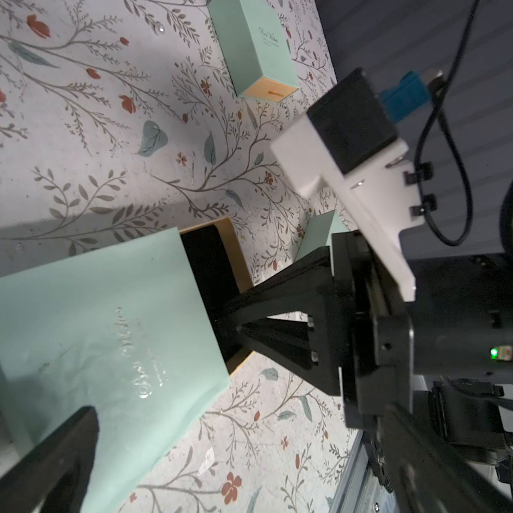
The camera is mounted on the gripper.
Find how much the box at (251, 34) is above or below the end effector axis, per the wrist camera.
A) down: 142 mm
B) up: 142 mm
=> B)
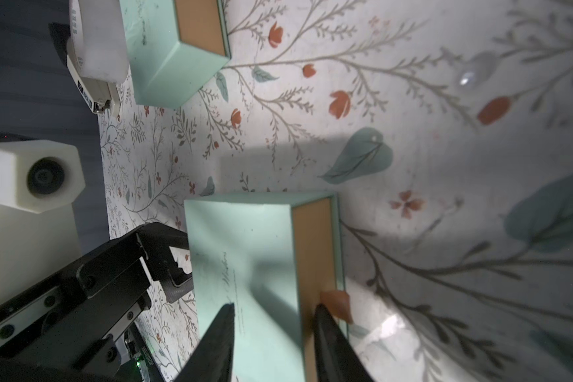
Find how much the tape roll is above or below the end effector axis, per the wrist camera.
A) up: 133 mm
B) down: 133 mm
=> A)
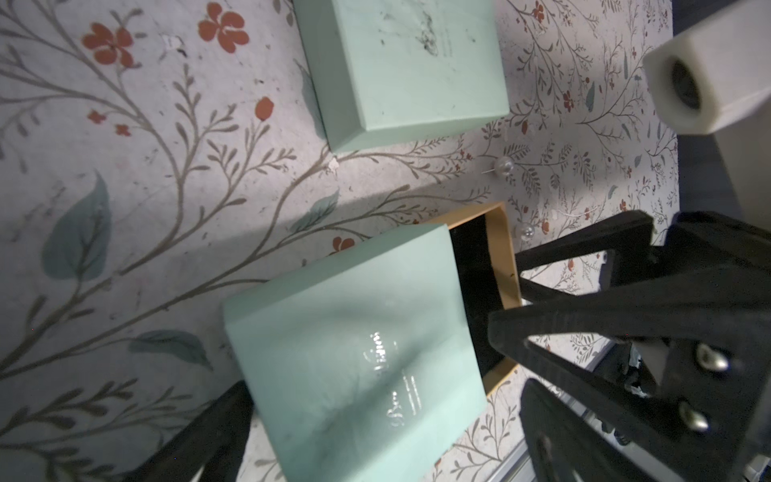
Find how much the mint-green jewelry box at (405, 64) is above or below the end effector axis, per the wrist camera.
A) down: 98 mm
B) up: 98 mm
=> B)
